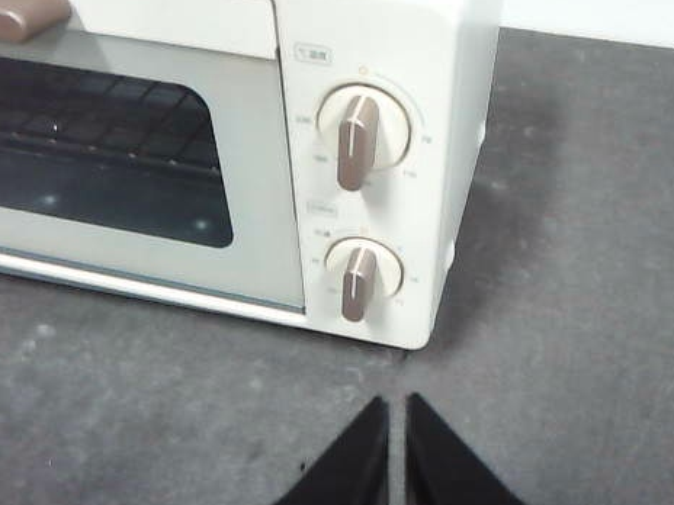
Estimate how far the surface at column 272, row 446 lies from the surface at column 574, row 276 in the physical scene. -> Straight line: 21.5 cm.
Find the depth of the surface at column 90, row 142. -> The camera is 31.6 cm from the surface at column 90, row 142.
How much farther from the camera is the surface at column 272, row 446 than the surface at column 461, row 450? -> 22.8 cm more distance.
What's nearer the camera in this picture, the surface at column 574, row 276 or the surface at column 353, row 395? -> Going with the surface at column 353, row 395.
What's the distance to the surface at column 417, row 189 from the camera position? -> Roughly 26.4 cm.
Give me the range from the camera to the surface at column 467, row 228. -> The depth is 44.4 cm.
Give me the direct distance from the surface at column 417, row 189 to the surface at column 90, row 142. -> Around 15.7 cm, point to point.
